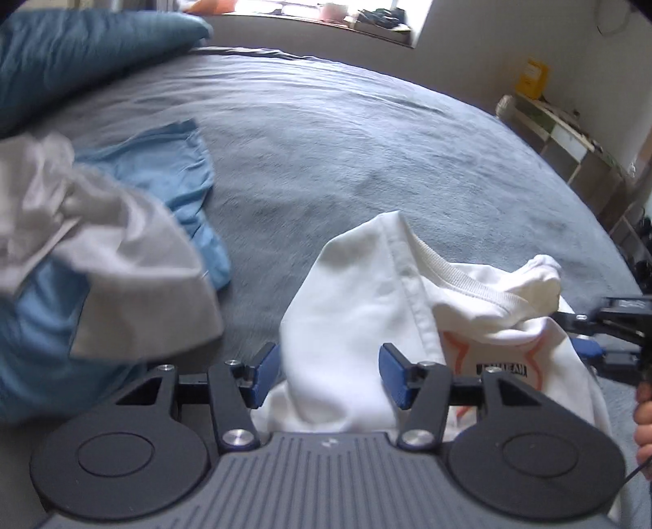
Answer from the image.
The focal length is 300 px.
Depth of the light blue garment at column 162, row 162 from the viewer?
roughly 0.302 meters
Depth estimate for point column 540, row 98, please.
roughly 1.278 meters
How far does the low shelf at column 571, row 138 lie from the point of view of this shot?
roughly 1.038 meters
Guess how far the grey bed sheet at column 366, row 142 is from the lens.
roughly 0.441 meters
